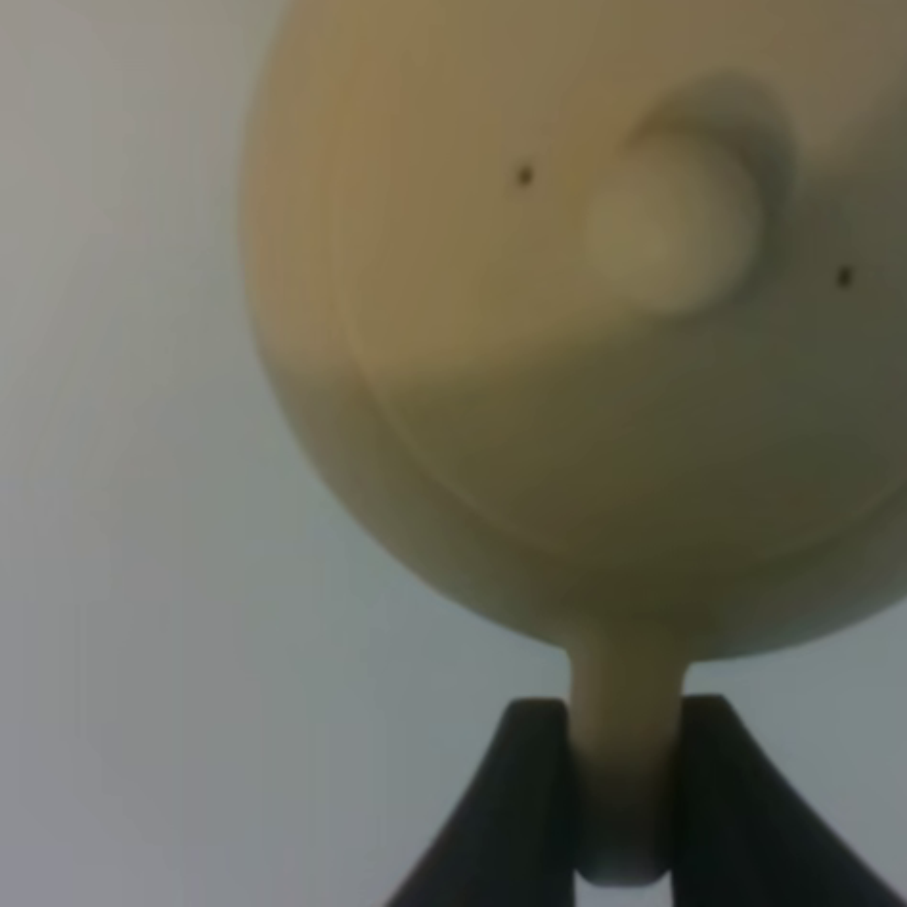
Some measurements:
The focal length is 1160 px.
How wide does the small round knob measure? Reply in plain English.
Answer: The true width of the small round knob is 13 mm.
